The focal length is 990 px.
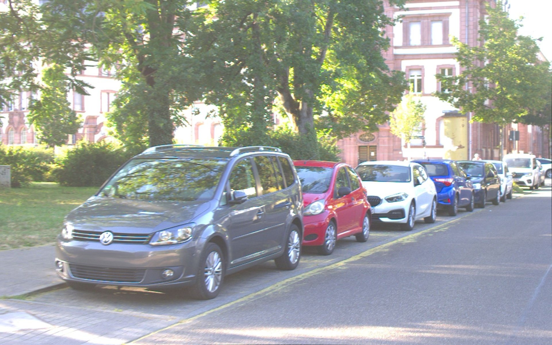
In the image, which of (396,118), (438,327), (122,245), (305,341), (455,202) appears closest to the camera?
(305,341)

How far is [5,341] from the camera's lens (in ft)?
27.9

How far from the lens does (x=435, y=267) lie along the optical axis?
14.2 m

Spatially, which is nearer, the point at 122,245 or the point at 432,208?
the point at 122,245

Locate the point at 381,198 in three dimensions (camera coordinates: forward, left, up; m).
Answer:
(20.31, -2.22, -0.60)

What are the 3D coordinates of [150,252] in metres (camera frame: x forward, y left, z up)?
(10.07, 1.27, -0.85)

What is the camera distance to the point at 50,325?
9.19m

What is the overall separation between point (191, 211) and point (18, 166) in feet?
107

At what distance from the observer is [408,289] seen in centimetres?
1162

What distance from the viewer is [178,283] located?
10210 millimetres

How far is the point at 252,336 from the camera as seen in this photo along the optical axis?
869 cm

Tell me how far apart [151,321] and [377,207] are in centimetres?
884

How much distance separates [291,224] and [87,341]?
177 inches

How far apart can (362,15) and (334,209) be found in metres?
15.0

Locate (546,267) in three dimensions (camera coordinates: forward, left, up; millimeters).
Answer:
(13985, -3874, -1385)

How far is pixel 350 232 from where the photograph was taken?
53.4ft

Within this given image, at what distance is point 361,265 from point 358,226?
2.29m

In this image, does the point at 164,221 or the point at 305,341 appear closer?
the point at 305,341

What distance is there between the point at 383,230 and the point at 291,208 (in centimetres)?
844

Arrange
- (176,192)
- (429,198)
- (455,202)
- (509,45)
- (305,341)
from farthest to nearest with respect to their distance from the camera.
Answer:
1. (509,45)
2. (455,202)
3. (429,198)
4. (176,192)
5. (305,341)

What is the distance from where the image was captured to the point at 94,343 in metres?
8.53

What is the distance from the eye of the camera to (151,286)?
10.1 meters

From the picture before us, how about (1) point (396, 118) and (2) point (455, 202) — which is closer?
(2) point (455, 202)
